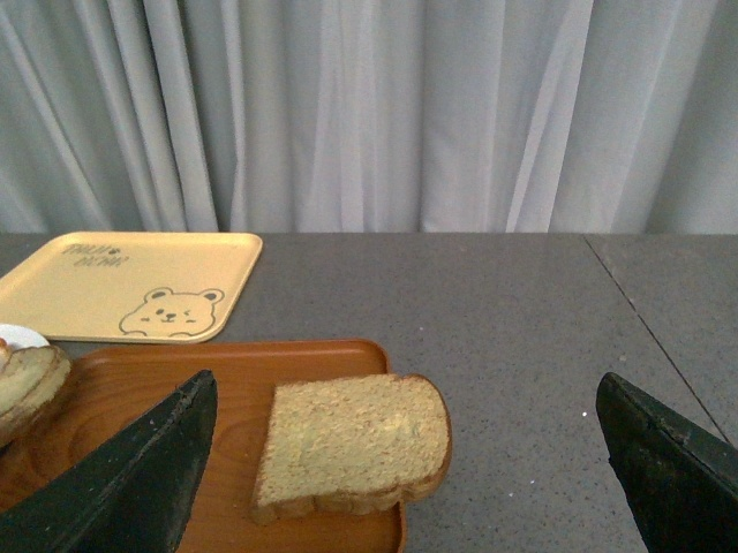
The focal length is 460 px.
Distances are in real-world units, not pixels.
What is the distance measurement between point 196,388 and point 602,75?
60.2cm

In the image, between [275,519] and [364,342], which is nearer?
[275,519]

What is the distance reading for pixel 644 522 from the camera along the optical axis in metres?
0.085

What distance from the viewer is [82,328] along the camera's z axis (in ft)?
1.633

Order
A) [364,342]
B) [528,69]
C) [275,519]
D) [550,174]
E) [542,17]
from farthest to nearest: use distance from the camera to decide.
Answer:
[550,174] → [528,69] → [542,17] → [364,342] → [275,519]

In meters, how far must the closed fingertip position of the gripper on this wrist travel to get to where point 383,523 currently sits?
0.262

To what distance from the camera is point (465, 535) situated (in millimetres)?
312

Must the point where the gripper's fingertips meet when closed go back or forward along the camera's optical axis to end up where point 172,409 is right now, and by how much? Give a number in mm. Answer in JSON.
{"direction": "back", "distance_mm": 17}

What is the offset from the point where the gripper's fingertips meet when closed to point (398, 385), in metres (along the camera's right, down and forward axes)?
(0.016, 0.063, 0.280)

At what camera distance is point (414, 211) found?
67.3 cm

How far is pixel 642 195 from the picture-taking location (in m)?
0.654

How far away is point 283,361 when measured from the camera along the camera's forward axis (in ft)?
1.482

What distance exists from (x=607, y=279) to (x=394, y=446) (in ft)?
1.271

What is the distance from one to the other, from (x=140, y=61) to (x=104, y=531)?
61.3 centimetres

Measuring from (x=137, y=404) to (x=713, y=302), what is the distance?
627 millimetres

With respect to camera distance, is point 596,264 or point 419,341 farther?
point 596,264

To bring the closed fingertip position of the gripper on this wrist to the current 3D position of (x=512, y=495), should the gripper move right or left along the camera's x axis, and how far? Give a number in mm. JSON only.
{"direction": "right", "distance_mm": 97}

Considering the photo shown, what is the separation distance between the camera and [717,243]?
65.1 cm

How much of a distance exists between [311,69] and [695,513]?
0.565 meters

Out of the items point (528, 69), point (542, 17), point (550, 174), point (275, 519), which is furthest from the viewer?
point (550, 174)

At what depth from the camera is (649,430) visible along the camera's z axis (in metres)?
0.082

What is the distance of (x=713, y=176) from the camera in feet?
1.974

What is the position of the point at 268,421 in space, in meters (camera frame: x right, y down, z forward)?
(-0.087, 0.119, 0.392)

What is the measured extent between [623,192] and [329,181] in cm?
40.7

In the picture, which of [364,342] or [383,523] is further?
[364,342]

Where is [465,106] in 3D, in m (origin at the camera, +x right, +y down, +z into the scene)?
(0.115, -0.210, 0.548)

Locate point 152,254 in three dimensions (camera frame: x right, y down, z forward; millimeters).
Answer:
(-301, -39, 636)
